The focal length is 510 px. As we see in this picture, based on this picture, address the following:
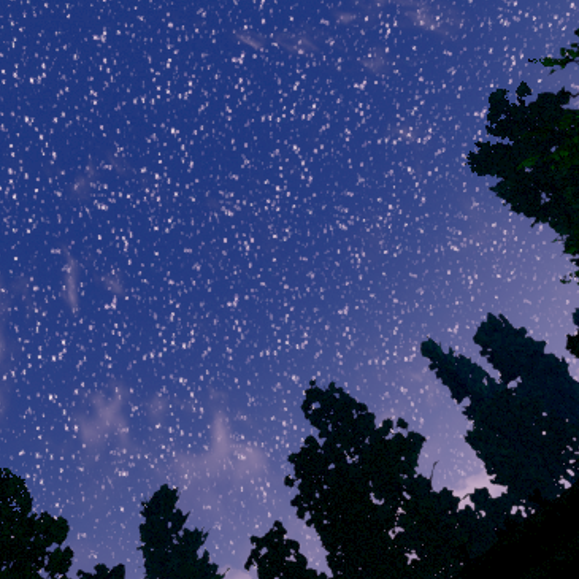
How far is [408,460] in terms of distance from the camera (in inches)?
2882

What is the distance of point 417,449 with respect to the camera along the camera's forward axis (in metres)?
77.7

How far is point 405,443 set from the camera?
6881cm

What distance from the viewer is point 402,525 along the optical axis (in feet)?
249
